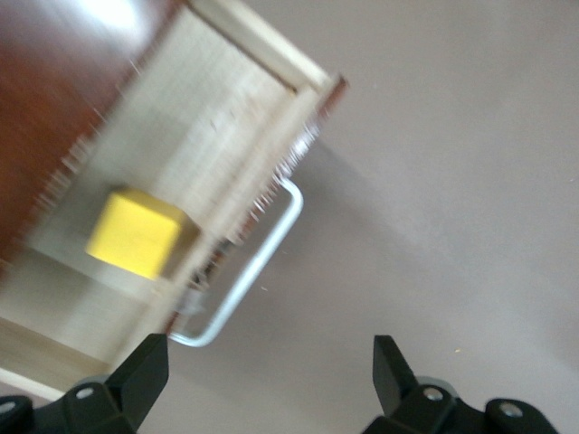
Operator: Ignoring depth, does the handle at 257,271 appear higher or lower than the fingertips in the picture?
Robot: Higher
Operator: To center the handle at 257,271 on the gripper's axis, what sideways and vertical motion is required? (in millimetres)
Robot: 35 mm left; 28 mm down
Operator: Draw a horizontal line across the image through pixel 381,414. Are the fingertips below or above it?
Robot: Above
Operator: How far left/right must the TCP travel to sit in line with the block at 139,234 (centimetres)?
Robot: 10.1 cm left
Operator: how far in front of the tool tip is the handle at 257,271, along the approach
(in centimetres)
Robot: Around 28.4 cm
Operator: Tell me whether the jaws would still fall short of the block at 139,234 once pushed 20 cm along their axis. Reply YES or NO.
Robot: NO
